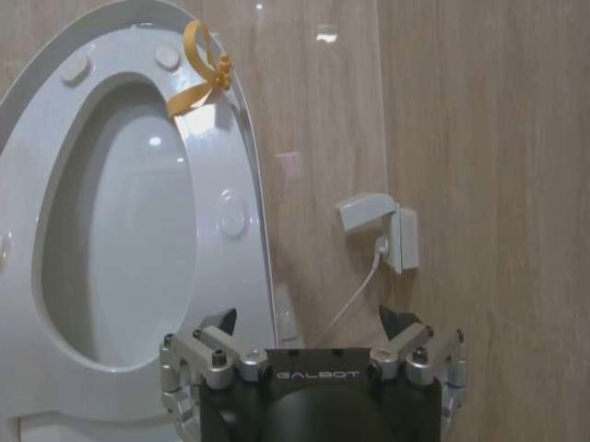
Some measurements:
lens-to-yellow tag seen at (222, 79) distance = 39.6 centimeters
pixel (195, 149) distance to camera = 39.1 centimeters
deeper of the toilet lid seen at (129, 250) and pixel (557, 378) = the toilet lid seen at (129, 250)
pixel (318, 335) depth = 72.5 centimeters
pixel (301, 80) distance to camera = 72.6 centimeters
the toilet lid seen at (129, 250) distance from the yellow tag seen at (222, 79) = 22.4 centimeters
